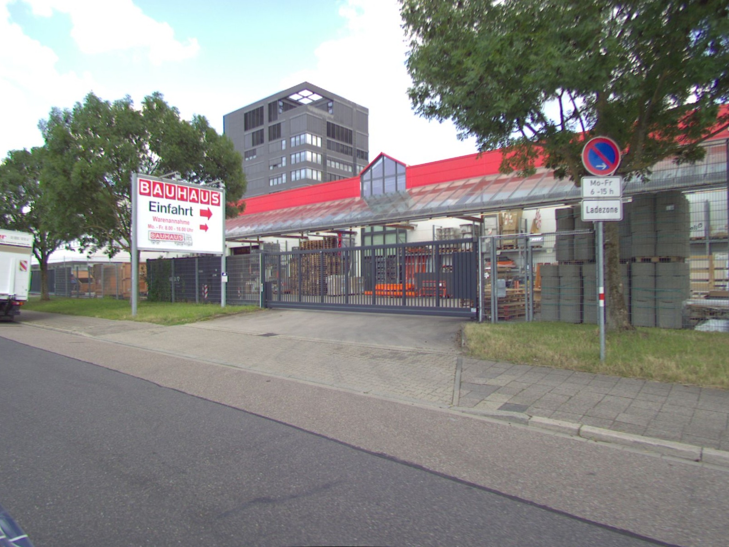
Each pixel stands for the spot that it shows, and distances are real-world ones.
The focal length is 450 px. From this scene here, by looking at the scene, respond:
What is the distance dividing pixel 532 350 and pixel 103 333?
41.5ft

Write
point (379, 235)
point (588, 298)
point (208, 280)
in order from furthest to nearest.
point (379, 235) → point (208, 280) → point (588, 298)

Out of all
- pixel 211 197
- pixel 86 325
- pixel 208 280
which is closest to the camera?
pixel 86 325

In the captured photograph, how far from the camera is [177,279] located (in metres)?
26.2

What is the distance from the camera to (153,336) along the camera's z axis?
42.9 feet

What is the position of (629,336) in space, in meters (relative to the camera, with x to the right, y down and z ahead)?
(4.78, 1.11, 8.48)

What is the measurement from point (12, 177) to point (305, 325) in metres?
24.6

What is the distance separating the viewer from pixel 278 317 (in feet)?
55.3

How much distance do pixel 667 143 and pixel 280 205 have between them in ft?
117

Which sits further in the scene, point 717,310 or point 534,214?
point 534,214

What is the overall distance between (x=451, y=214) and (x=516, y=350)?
56.7 feet

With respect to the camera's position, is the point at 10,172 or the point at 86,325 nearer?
the point at 86,325

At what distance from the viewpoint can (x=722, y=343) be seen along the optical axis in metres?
8.04

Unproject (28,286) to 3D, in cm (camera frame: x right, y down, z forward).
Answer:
(-1384, 54, 1802)

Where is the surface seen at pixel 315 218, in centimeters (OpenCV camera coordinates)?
(-417, -451, 3814)

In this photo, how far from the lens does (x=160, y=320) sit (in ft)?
52.9

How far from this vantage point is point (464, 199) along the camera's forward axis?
2629 cm

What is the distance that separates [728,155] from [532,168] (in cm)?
409

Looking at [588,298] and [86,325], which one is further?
[86,325]

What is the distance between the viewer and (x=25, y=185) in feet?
91.0

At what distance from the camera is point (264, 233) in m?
34.9

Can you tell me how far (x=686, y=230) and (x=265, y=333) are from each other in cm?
1036

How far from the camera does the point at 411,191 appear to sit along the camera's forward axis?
32172 millimetres
